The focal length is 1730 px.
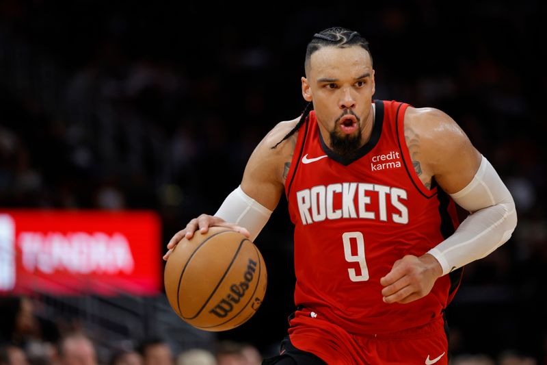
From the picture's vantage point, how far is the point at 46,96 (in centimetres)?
2839

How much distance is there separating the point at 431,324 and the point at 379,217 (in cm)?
69

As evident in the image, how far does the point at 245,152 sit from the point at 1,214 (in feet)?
26.3

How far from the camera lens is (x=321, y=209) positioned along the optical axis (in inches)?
360

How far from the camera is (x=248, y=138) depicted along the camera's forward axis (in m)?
29.1

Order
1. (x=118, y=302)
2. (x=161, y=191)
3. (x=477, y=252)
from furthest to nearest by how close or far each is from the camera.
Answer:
(x=161, y=191), (x=118, y=302), (x=477, y=252)

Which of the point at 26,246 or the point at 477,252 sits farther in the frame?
the point at 26,246

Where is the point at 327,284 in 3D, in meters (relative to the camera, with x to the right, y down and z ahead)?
(0.28, 0.54, 9.19)

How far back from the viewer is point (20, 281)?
20484 mm

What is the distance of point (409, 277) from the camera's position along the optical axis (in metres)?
8.28

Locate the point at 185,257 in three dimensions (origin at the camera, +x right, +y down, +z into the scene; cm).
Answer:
(-45, 39, 887)

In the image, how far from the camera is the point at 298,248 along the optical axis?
9555mm

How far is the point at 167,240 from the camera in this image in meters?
25.6

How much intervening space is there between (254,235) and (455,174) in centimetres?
156

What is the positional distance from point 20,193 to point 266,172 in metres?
13.2

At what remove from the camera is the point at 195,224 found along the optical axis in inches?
360

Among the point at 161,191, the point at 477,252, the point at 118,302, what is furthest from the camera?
the point at 161,191

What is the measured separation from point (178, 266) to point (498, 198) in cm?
172

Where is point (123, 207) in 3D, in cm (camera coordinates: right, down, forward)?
(-219, 37, 2525)

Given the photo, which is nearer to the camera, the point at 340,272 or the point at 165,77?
the point at 340,272

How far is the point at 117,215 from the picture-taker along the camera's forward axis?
2352cm

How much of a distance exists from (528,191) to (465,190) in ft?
64.6
